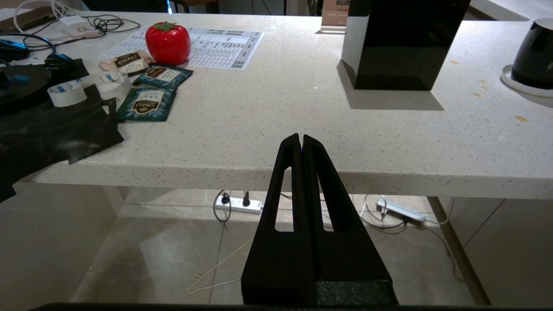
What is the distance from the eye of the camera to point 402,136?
38.9 cm

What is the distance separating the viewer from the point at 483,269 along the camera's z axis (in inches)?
39.64

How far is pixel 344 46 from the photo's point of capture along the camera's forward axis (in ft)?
1.761

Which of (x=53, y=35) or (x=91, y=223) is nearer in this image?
(x=53, y=35)

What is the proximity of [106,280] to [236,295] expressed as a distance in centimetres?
52.1

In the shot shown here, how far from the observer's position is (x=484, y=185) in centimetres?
34.2

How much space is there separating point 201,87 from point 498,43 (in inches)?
27.13

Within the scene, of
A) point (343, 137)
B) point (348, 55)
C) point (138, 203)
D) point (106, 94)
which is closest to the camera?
point (343, 137)

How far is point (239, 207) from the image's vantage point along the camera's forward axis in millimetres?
1346

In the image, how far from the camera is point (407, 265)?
3.818 feet

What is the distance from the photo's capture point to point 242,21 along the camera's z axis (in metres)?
0.745

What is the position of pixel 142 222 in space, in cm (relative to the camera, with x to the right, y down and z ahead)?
(-62.2, 28.4, 129.9)

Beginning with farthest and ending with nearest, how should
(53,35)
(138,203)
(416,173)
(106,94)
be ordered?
(138,203), (53,35), (106,94), (416,173)

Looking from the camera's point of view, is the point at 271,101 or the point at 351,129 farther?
the point at 271,101

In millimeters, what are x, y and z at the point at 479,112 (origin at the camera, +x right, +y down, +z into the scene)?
(316, -76, 436)

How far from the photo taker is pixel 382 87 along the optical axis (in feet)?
1.563

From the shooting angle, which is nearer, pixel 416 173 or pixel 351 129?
pixel 416 173

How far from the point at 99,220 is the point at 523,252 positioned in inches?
60.70

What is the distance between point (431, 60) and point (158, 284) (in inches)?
45.79

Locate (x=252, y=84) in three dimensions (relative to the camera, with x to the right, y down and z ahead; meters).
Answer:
(-0.042, -0.133, 0.490)

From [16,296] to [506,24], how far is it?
1616 mm

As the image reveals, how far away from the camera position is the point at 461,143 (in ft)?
1.243

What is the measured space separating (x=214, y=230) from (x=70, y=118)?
0.960 meters
